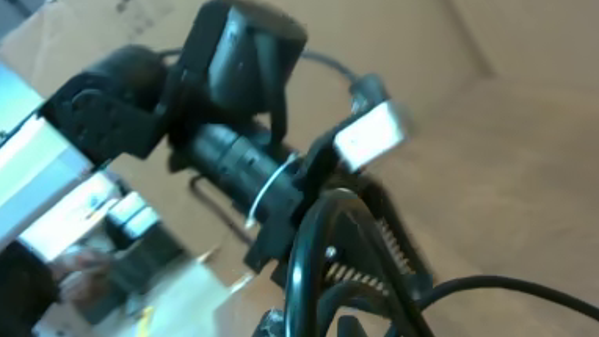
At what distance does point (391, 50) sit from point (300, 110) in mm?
249

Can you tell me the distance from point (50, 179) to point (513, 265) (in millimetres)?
544

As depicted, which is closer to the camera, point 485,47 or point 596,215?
point 596,215

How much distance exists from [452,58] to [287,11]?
1.337 feet

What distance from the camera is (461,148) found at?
95.4cm

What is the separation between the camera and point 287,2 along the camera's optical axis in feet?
3.50

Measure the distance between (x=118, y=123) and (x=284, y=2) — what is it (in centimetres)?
81.0

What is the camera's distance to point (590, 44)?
0.74 m

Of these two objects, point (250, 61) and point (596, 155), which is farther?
point (596, 155)

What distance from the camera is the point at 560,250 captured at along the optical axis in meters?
0.61

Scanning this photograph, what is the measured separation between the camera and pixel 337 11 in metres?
1.10

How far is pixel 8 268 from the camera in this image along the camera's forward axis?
17.69 inches

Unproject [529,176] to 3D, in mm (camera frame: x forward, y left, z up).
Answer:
(761, -353, -12)

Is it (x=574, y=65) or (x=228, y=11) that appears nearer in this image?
(x=228, y=11)

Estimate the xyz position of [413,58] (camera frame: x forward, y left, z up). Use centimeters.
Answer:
(115.5, -26.3, 25.4)

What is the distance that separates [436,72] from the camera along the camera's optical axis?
1176 mm

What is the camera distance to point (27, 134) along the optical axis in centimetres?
34.3

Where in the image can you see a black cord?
(537, 290)
